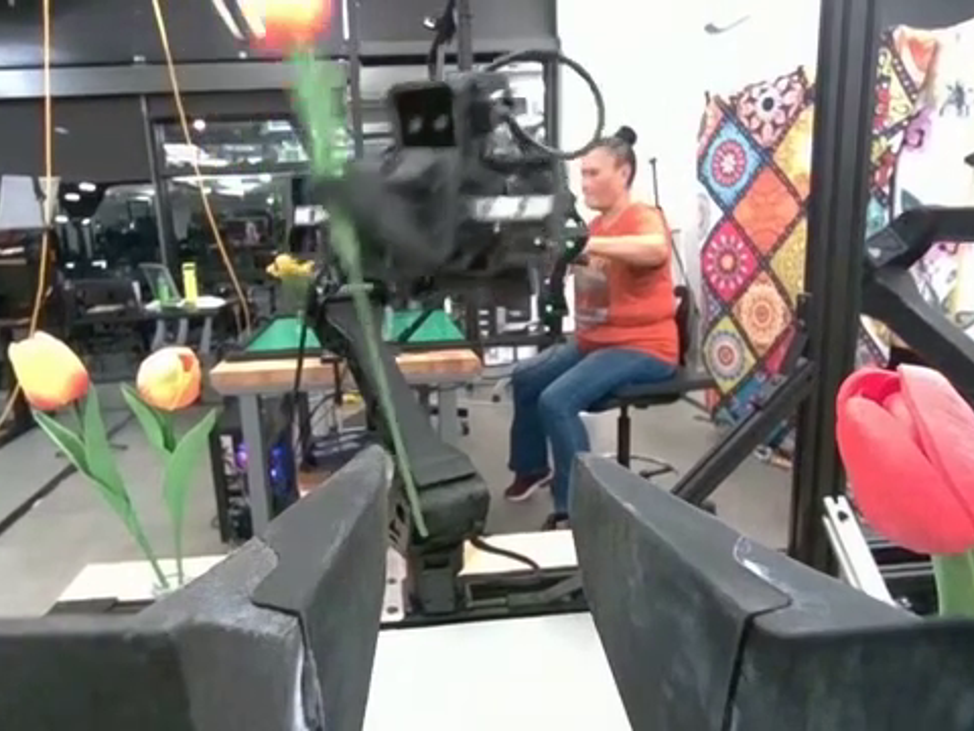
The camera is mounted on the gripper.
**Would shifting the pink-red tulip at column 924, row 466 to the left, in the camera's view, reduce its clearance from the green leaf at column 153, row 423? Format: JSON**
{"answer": "yes"}

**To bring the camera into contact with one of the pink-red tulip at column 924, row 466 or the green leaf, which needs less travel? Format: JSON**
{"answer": "the pink-red tulip"}

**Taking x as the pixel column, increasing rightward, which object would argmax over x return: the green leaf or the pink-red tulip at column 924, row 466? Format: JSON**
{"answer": "the pink-red tulip"}

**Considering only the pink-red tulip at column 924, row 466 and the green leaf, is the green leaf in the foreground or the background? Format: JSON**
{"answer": "the background"}

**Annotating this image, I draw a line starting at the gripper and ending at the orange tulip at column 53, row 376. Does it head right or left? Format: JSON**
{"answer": "left"}

